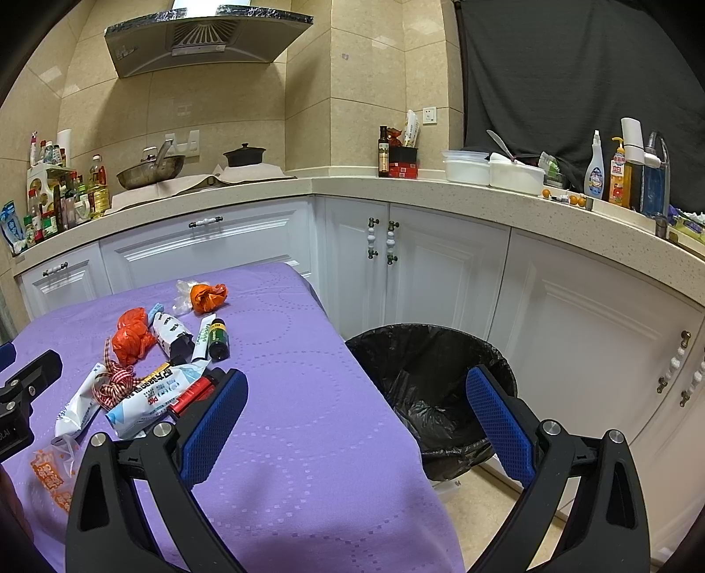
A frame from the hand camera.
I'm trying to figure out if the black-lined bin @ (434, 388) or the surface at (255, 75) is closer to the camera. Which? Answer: black-lined bin @ (434, 388)
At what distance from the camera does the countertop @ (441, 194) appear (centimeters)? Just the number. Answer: 51.8
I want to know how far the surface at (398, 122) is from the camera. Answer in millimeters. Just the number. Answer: 1132
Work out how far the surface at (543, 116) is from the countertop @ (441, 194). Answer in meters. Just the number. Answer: 0.754
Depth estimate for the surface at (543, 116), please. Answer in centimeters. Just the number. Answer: 68.3
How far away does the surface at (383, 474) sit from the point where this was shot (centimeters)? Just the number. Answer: 16.5
